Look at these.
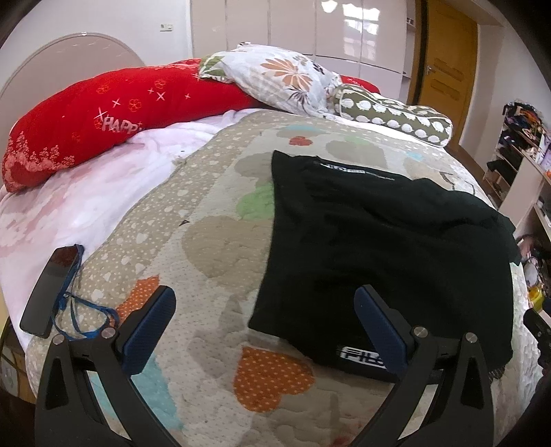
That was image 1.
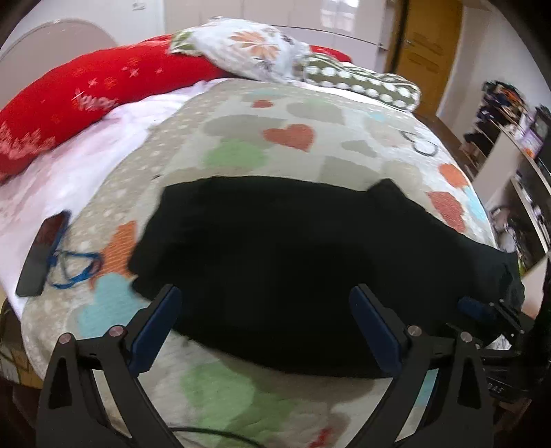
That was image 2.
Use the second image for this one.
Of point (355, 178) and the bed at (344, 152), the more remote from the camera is the bed at (344, 152).
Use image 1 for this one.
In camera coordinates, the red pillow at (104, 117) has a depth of 39.5 centimetres.
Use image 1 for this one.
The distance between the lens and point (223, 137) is 42.9 centimetres.
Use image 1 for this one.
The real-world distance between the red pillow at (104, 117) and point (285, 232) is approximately 57.2 centimetres.
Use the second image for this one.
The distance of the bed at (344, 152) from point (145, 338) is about 35.2 centimetres.
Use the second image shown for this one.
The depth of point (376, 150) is 33.2 centimetres.
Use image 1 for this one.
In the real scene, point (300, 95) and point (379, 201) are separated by 44.2 centimetres, point to point.
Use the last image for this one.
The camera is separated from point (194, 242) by 17.7 centimetres.
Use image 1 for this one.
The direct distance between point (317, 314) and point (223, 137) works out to 40.0 centimetres.
